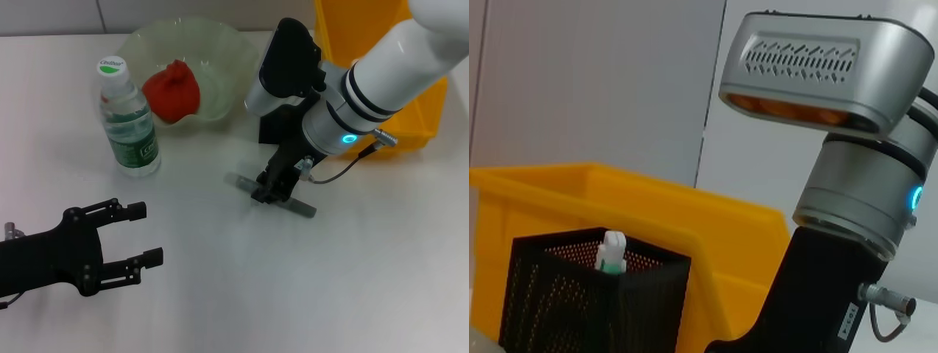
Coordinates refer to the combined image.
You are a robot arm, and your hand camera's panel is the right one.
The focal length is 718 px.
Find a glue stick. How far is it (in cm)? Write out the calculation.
Location: (612, 251)
Endpoints: (610, 231), (610, 274)
Apparent size = 274 − 231 = 43 px
Actual size ≈ 2.2 cm
Depth = focal length × actual size / apparent size = 718 × 2.2 / 43 = 36.7 cm
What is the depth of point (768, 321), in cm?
33.8
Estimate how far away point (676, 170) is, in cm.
90.5
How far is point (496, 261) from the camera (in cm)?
50.0
